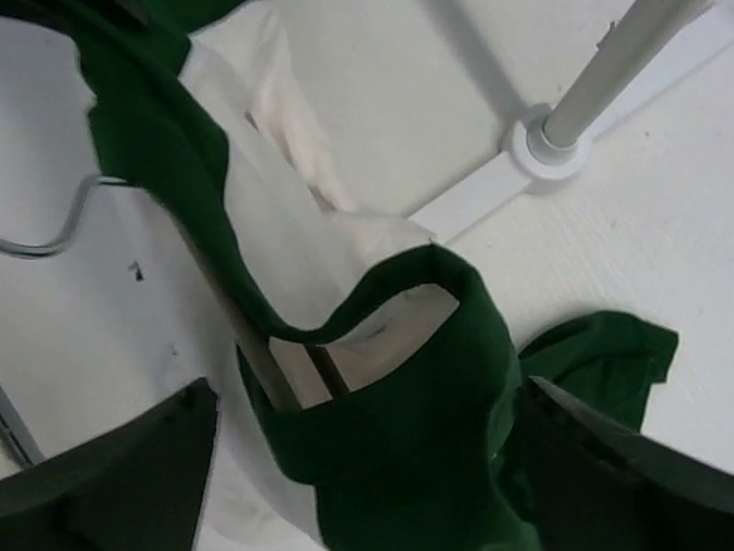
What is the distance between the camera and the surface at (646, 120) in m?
0.433 meters
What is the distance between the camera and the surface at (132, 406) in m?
0.389 meters
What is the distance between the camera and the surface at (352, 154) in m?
0.416 meters
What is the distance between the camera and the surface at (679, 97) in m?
0.436 meters
